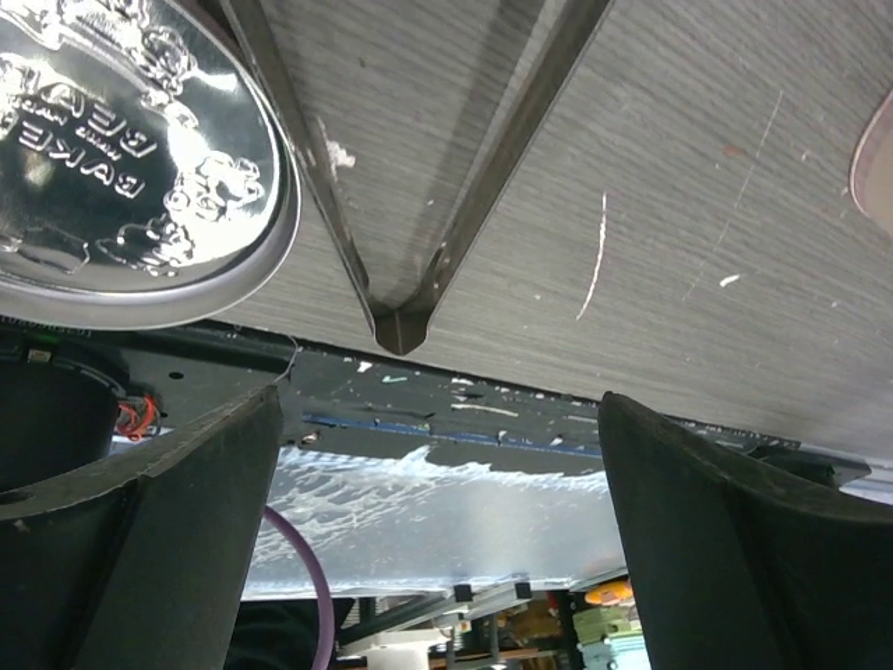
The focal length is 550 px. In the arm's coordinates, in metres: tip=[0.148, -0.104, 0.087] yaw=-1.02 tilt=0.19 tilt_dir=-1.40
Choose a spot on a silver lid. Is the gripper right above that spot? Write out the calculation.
Silver lid: at (149, 191)
Where the gripper would land: (403, 209)
Error right in the picture ≈ -0.079 m
Error up in the picture ≈ 0.018 m
Picture right, in the arm's axes = (cos(yaw), sin(yaw)) = (cos(-1.02), sin(-1.02)) = (0.523, -0.852)
Picture up, in the arm's axes = (-sin(yaw), cos(yaw)) = (0.852, 0.523)
Move = error right × picture right + error up × picture up = -0.079 × (0.523, -0.852) + 0.018 × (0.852, 0.523) = (-0.026, 0.077) m
Goal = tip + move = (0.148, -0.104) + (-0.026, 0.077) = (0.122, -0.027) m
Length of the move = √((-0.026)² + 0.077²) = 0.081 m
Lined up (within 0.02 m)? 0.081 ≥ 0.02, so no
